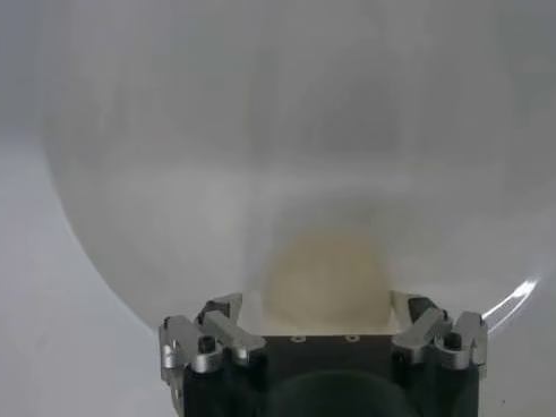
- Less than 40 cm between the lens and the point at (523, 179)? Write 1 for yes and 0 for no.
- 1
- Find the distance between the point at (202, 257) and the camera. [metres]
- ~0.214 m.
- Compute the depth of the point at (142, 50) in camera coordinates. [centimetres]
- ~19.3 cm.
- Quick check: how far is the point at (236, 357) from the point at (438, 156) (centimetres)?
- ~14.6 cm.
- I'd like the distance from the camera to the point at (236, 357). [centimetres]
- ~14.5 cm.
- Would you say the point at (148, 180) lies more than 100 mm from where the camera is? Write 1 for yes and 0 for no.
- 1
